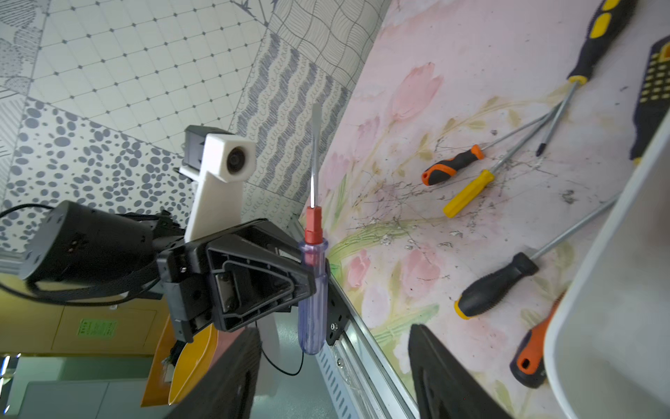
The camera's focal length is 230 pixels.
The spot at column 547, row 104: less than 10 cm from camera?
1. Yes
2. No
-> 2
The spot at column 591, row 290: less than 37 cm from camera?
1. Yes
2. No
-> 1
The spot at column 370, row 271: less than 70 cm from camera?
1. No
2. Yes
-> 2
